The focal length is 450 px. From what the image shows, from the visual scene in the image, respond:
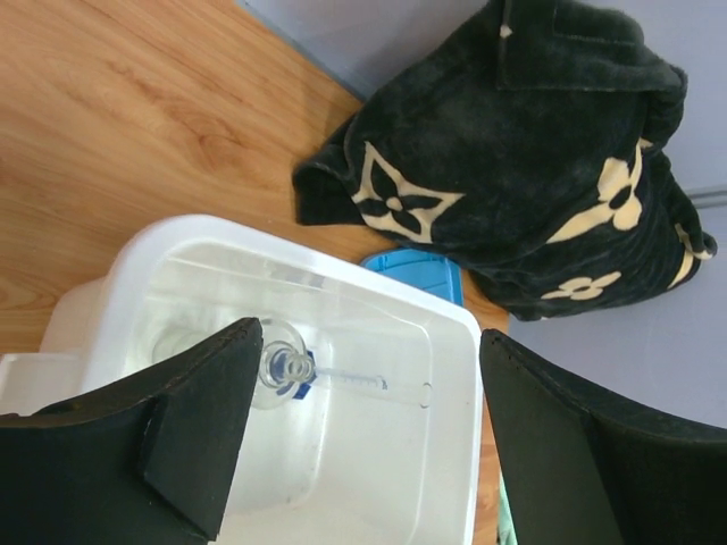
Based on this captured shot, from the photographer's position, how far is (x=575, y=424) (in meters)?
0.08

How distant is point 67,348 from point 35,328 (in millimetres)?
62

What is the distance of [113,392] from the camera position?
0.08m

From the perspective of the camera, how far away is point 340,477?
1.538 feet

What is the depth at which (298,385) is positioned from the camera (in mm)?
450

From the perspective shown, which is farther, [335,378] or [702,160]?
[702,160]

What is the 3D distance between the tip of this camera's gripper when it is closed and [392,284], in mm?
170

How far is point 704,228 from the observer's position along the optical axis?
2.549 feet

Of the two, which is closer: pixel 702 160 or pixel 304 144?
pixel 304 144

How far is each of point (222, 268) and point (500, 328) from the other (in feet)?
2.31

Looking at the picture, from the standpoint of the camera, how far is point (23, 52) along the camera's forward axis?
0.30 metres

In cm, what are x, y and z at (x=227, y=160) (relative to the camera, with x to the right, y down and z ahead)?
(-13.7, -11.1, 42.5)

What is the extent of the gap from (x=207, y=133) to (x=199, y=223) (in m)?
0.24

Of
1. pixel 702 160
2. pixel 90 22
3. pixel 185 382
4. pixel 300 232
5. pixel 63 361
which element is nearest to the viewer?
pixel 185 382

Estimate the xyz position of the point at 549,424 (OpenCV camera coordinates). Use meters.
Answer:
(0.036, 0.030, 0.089)

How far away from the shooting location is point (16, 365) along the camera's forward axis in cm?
18.2

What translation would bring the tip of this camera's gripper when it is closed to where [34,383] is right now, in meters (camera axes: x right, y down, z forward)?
(-0.141, 0.026, 0.035)

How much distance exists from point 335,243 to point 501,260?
0.670 ft

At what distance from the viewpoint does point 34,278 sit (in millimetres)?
303

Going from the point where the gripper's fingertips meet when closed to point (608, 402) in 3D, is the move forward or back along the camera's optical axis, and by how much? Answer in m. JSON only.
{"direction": "back", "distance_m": 0.065}

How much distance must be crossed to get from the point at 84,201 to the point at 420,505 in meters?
0.38

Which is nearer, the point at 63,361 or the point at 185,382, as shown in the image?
the point at 185,382

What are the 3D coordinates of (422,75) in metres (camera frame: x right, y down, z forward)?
(0.051, -0.201, 0.440)

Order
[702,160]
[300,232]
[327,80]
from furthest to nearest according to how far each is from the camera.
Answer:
[702,160] → [327,80] → [300,232]

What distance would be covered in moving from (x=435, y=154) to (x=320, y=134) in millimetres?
143

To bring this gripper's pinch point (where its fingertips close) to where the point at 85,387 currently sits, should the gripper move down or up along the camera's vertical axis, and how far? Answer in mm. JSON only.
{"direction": "down", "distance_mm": 24}

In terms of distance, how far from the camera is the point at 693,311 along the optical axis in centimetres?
75.8
